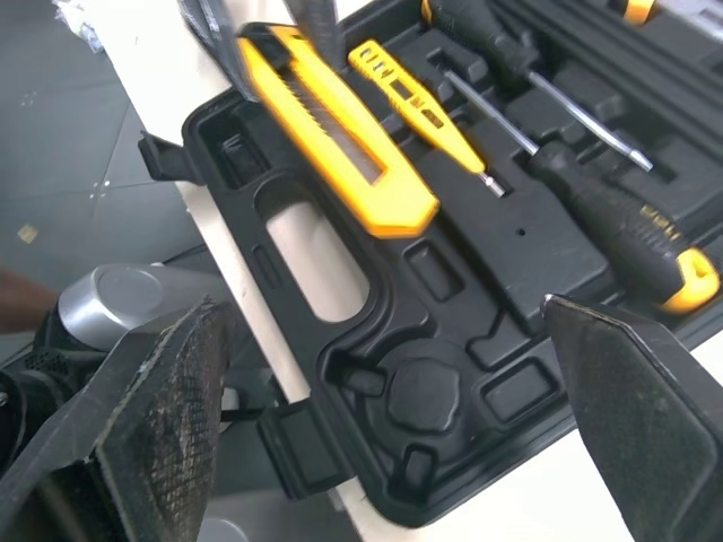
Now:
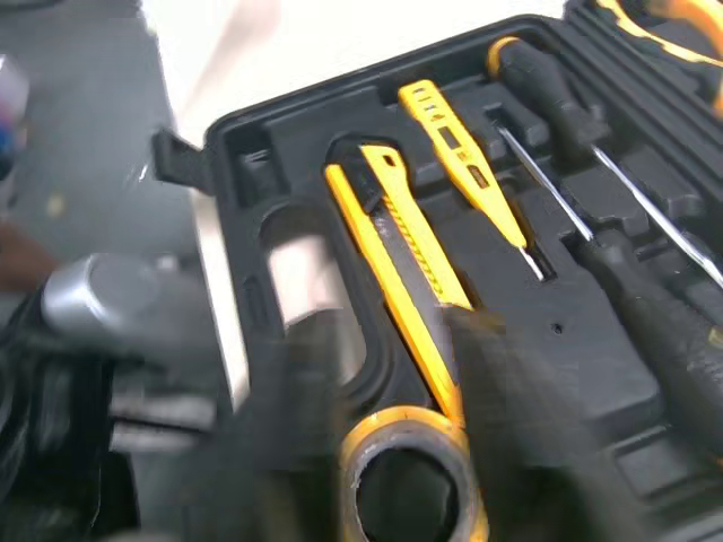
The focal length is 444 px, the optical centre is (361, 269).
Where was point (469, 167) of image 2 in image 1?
[423, 112]
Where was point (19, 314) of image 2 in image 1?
[43, 337]
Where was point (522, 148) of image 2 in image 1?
[467, 85]
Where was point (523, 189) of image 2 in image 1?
[474, 121]
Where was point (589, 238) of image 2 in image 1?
[536, 153]
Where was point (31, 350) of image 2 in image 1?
[65, 364]
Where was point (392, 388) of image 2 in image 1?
[396, 310]
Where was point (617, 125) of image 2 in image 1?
[544, 48]
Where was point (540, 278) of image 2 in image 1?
[500, 194]
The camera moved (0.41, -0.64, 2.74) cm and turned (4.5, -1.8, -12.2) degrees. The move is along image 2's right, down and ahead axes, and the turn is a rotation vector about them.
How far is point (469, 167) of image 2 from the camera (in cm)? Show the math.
Match in image 1: (423, 112)
Lens distortion: small
Corrected for the turn = (423, 112) rotated by (-4.5, 1.8, 12.2) degrees = (463, 167)
Parallax in x = 463 - 469 = -6 px, too small to triangulate
Depth: about 19.4 cm
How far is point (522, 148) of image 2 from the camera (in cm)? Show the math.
Match in image 1: (467, 85)
Lens distortion: small
Corrected for the turn = (467, 85) rotated by (-4.5, 1.8, 12.2) degrees = (511, 150)
Parallax in x = 511 - 522 = -11 px
Pixels from centre = 511 - 361 = 150 px
Depth = (focal length * move right - pixels from centre * move ahead) / parallax = (444 * 0.41 - 150 * 2.74) / (-11) = (182.04 - 411) / (-11) = -228.96 / (-11) = 20.8 cm
